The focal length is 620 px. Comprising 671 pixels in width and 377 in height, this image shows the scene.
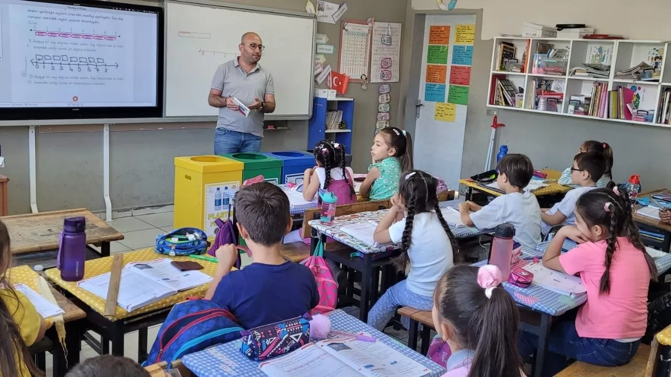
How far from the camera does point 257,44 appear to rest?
522 cm

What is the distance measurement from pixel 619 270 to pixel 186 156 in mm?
4294

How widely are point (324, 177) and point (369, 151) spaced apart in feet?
12.7

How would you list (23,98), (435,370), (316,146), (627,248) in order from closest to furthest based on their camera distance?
(435,370)
(627,248)
(316,146)
(23,98)

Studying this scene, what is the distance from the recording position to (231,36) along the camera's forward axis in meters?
5.77

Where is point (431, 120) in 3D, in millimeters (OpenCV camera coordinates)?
(1170, -836, 7559)

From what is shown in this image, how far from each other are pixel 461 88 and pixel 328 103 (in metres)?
1.56

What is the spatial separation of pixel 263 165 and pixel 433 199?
240 cm

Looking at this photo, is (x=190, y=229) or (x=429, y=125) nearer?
(x=190, y=229)

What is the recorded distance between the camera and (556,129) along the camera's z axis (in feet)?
20.2

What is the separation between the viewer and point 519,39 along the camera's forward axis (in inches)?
241

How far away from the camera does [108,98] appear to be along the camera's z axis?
5.12 m

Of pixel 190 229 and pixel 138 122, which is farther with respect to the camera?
pixel 138 122

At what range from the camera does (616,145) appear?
5.71 m

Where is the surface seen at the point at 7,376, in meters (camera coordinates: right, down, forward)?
(-0.75, 0.43, 1.42)

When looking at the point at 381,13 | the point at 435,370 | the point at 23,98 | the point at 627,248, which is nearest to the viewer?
the point at 435,370

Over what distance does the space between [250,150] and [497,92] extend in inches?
106

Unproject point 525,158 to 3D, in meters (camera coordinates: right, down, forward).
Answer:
(1.03, -0.16, 3.37)

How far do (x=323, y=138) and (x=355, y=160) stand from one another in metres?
0.88

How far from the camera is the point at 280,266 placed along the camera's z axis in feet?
6.26

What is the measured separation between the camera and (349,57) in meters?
6.90

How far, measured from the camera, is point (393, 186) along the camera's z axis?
3904 millimetres

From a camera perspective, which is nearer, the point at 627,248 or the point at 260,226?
the point at 260,226
